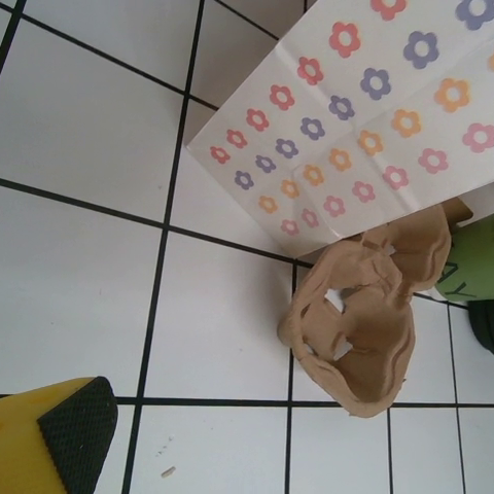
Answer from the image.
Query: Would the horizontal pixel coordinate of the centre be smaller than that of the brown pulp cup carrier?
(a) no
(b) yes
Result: b
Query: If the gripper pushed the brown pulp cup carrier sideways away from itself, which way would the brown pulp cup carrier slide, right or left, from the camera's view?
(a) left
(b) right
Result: b
